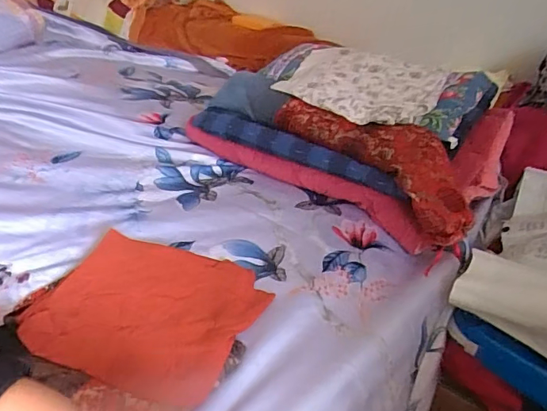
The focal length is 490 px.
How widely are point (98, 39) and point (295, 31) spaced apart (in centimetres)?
58.6

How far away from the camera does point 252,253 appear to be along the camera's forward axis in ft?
2.381

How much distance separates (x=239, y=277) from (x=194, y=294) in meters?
0.065

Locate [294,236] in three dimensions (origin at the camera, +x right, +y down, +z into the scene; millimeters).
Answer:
(32, 47, 749)

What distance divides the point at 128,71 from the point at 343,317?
904 millimetres

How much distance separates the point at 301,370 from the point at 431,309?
228mm

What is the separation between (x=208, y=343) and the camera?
562mm

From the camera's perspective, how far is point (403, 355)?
63.8 centimetres

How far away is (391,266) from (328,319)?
5.80 inches

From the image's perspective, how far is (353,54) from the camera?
923mm

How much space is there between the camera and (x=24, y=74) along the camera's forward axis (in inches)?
47.65

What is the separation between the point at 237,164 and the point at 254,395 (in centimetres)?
48.0

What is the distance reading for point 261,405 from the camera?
0.532 metres

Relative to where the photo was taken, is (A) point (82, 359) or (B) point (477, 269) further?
(B) point (477, 269)

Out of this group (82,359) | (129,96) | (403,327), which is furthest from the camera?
(129,96)

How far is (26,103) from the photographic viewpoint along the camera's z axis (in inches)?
42.64

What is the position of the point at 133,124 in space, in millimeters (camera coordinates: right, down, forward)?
(-303, -176, 1052)

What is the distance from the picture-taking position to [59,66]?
124.4 centimetres

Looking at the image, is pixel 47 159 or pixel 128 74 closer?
pixel 47 159

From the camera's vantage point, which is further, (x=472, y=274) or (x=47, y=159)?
(x=47, y=159)

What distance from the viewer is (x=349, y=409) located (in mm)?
562

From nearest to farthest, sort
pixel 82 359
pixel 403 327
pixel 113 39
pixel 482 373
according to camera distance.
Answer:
pixel 82 359 → pixel 403 327 → pixel 482 373 → pixel 113 39

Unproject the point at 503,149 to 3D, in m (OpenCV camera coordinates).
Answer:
(0.430, -0.105, 0.910)
